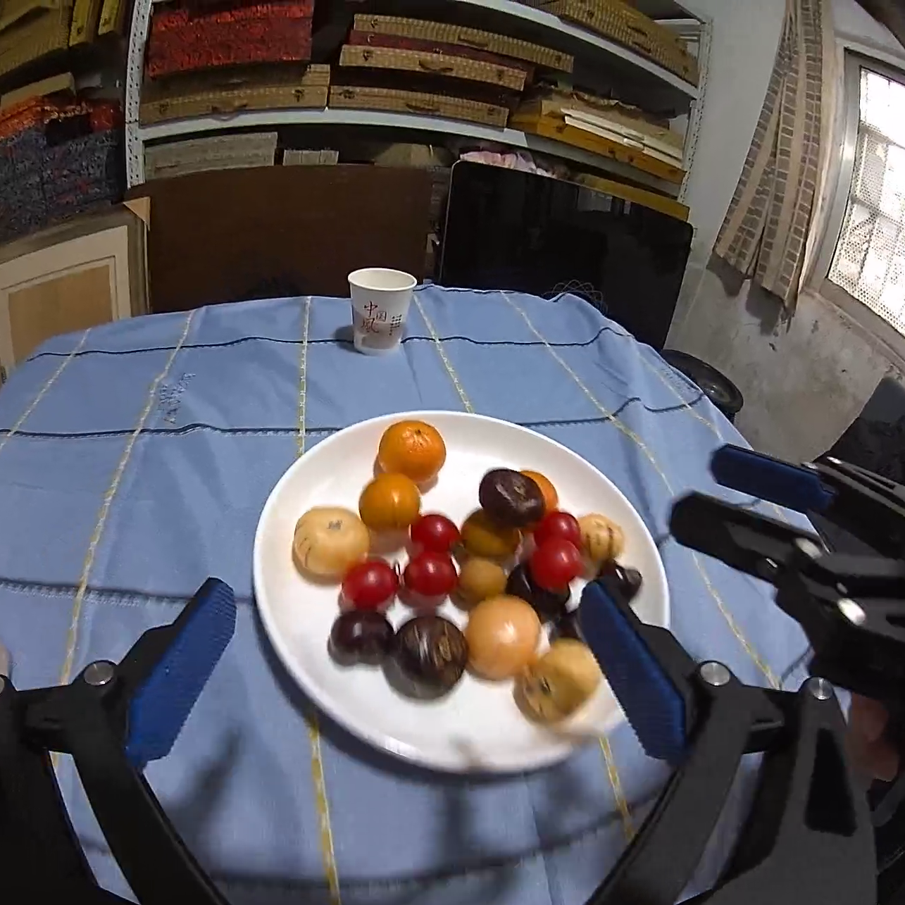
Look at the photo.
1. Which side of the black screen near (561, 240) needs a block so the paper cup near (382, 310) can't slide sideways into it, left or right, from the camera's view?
Left
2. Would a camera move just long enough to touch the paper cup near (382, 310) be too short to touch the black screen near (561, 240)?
Yes
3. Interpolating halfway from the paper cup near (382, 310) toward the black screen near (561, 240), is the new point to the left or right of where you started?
Right
